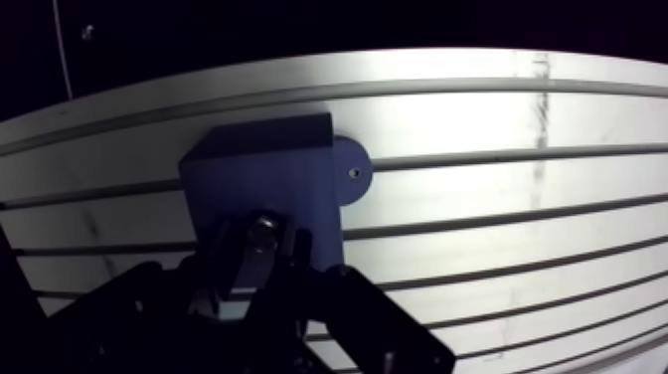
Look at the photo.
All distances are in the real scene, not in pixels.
straight-line distance the spot at pixel (647, 150) to the spot at pixel (80, 123) ... 45.5 cm.
the spot at pixel (80, 123) z distance from camera ... 22.8 cm.
the spot at pixel (470, 170) depth ... 24.7 cm.
depth at the spot at pixel (647, 150) ... 24.3 cm.
